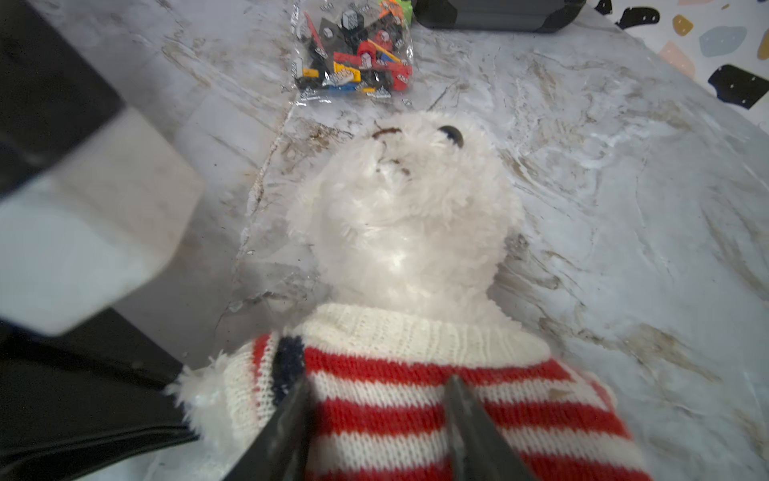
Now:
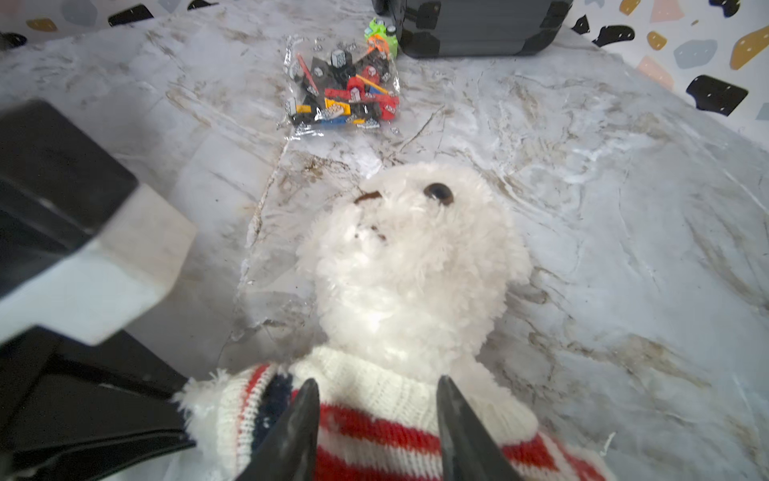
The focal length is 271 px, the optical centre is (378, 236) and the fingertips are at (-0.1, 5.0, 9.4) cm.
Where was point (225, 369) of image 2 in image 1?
[222, 350]
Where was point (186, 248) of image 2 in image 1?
[190, 207]
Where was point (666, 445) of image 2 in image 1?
[673, 436]
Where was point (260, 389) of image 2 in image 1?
[270, 356]
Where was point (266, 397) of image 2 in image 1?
[277, 363]
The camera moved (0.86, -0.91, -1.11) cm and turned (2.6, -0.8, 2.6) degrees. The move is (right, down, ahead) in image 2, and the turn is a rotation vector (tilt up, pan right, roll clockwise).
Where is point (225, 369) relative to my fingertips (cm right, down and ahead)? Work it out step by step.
In image 1: (222, 350)
Lens distortion: small
Without the rotation = (222, 350) rotated by (-2.6, 0.8, -2.6) degrees = (229, 371)
Parallax in x = 229 - 225 = 4 px, too small to triangulate
Depth by eye ~ 17.8 cm
Right of the camera ~ -10.1 cm
Down from the camera ~ 8.1 cm
From the fingertips = (right, down, depth) - fingertips = (-10.1, 8.1, 17.8) - (-0.1, 5.0, 9.4) = (-10.0, 3.1, 8.4) cm
Is that point where the fingertips would close? no
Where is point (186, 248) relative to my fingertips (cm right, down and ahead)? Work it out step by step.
In image 1: (190, 207)
Lens distortion: small, but non-square pixels can throw off triangulation
Depth by eye ~ 8.1 cm
Right of the camera = (x - centre x) * depth / focal length = (186 - 378) * 8.1 / 271 = -5.7 cm
Down from the camera = (y - centre y) * depth / focal length = (248 - 236) * 8.1 / 271 = 0.4 cm
From the fingertips = (right, down, depth) - fingertips = (-5.7, 0.4, 8.1) - (-0.1, 5.0, 9.4) = (-5.6, -4.6, -1.3) cm
Is that point where the fingertips would close? no
